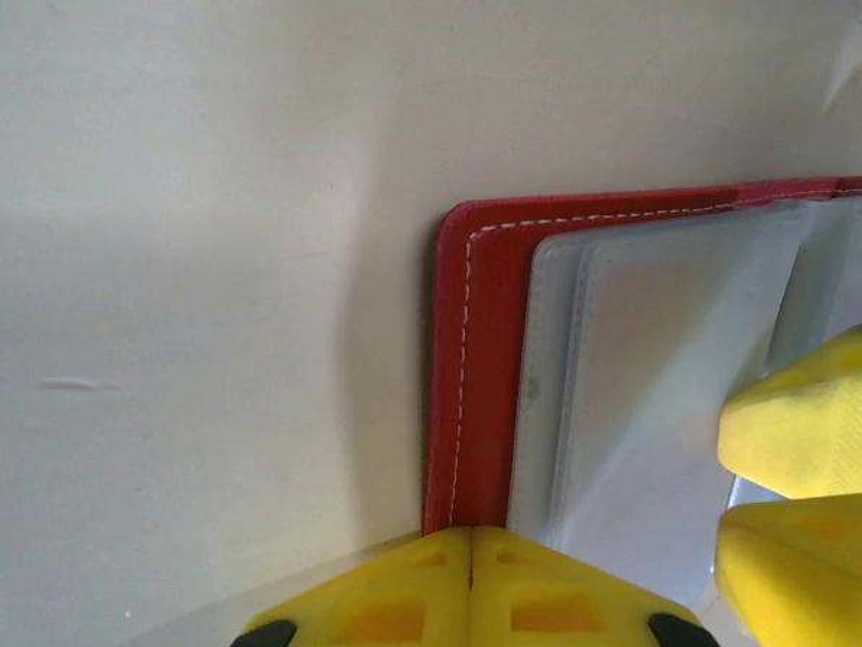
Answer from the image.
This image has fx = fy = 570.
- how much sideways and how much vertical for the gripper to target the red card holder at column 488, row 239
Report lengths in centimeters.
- right 0.2 centimetres, up 5.3 centimetres
